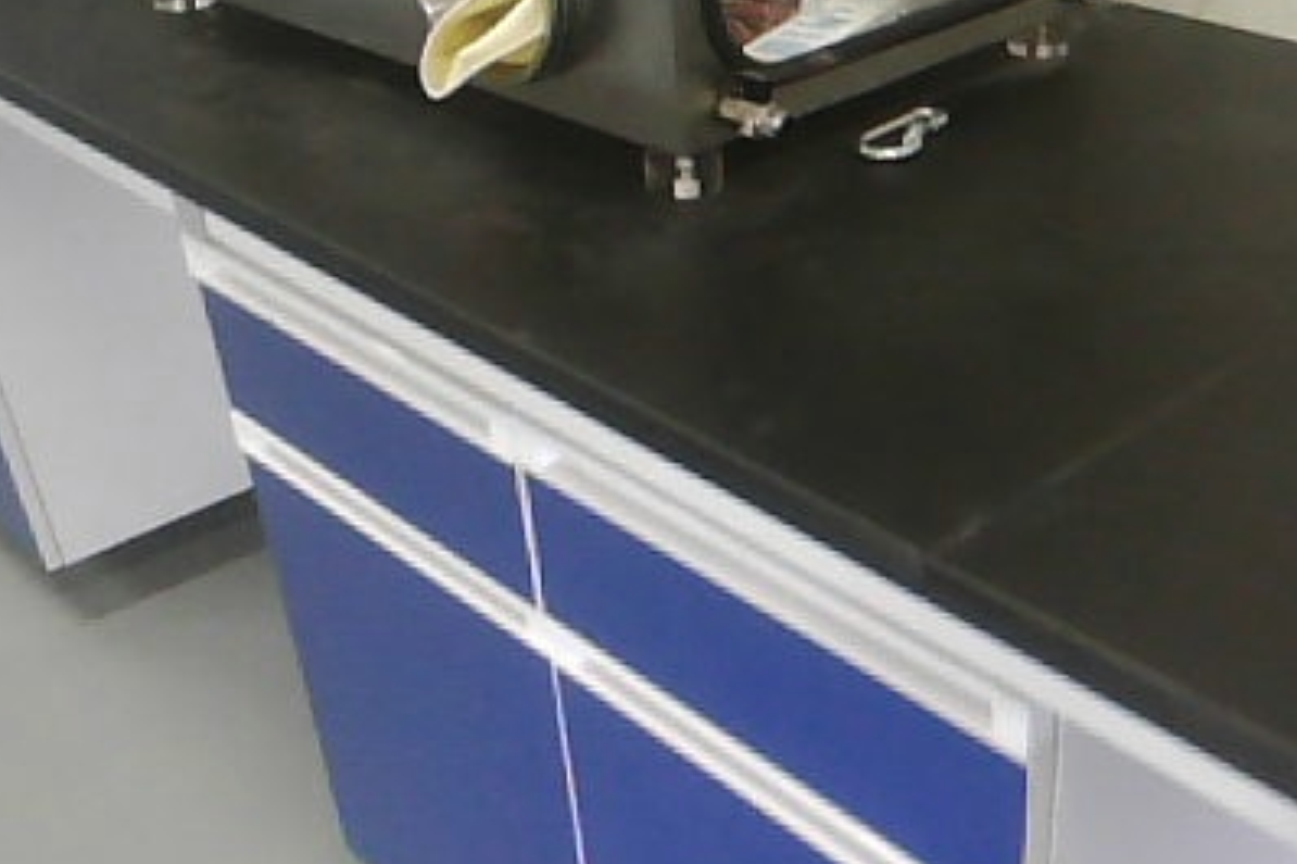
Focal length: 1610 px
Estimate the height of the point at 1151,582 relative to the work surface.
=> ~0.0 cm
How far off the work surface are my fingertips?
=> ~29.2 cm
